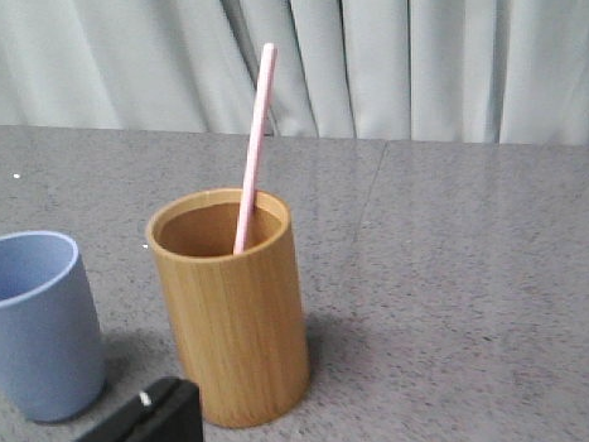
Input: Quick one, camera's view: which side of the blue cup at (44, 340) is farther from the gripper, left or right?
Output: left
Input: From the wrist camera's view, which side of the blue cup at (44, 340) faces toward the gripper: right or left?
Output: right
